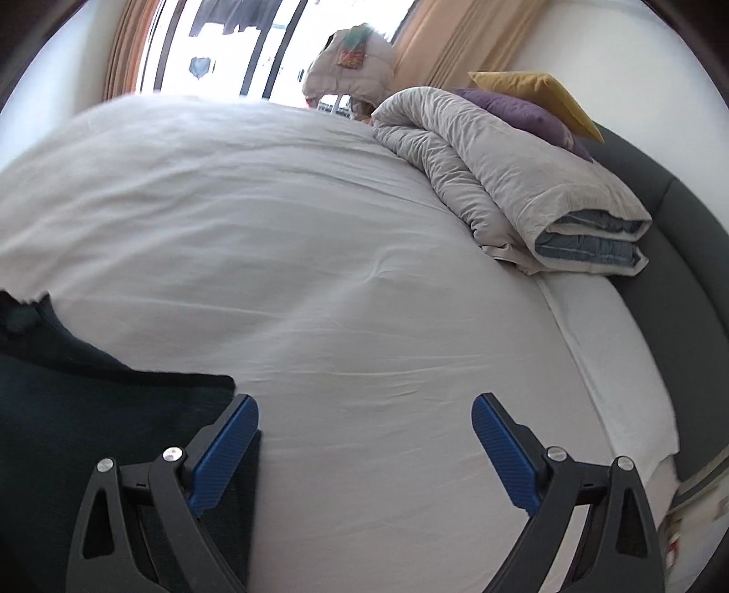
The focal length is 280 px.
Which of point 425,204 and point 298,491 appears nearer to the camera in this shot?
point 298,491

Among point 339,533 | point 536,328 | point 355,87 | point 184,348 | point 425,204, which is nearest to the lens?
point 339,533

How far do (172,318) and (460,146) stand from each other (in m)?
0.705

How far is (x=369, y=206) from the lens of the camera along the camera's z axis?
17.66 inches

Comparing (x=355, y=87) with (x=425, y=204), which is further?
(x=355, y=87)

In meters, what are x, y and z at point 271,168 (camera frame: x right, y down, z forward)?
(-0.159, -0.248, 0.411)

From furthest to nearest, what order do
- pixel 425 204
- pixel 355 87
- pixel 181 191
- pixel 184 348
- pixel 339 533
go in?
1. pixel 355 87
2. pixel 425 204
3. pixel 181 191
4. pixel 184 348
5. pixel 339 533

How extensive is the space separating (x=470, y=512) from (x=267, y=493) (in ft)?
0.543

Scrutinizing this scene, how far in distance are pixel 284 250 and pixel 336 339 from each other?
0.120 m

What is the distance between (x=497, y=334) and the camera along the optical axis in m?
0.364

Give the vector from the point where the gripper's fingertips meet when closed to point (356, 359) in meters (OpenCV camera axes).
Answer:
(-0.008, 0.003, 0.110)

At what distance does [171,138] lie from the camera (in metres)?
0.372

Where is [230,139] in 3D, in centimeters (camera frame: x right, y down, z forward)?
(-27.8, -36.1, 44.6)

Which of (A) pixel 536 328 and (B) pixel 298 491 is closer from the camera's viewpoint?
(B) pixel 298 491

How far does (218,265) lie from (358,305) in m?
0.145

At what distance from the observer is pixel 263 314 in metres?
0.229

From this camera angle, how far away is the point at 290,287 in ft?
0.858

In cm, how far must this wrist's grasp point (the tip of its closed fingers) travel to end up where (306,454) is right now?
8.1

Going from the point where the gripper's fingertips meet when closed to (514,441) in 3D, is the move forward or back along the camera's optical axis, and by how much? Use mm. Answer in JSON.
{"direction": "back", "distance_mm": 52}

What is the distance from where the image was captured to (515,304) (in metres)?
0.452

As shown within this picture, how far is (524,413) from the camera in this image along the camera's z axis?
28.3 cm

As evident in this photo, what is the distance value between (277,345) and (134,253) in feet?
0.586

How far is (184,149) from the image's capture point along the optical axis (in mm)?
356

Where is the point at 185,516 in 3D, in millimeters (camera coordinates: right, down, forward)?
(-42, 47, 42)

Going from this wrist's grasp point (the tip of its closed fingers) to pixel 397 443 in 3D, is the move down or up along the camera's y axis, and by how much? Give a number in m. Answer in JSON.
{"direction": "down", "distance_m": 0.065}

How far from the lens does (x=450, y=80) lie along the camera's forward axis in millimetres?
1364

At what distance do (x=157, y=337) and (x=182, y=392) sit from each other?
0.172ft
